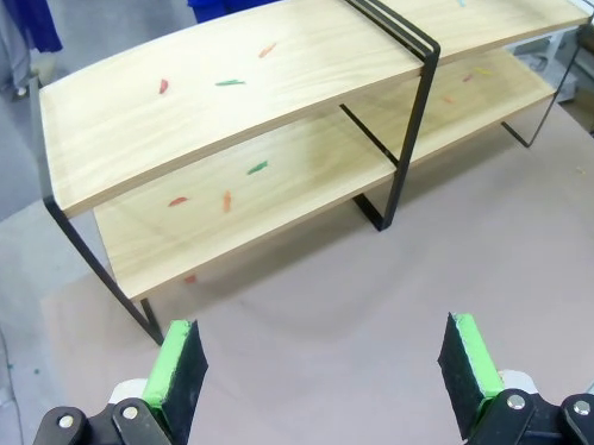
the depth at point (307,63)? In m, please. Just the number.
0.434
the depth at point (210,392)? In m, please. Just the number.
0.579
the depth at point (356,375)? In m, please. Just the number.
0.594
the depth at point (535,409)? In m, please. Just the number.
0.085
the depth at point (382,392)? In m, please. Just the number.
0.578
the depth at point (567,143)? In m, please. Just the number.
0.840
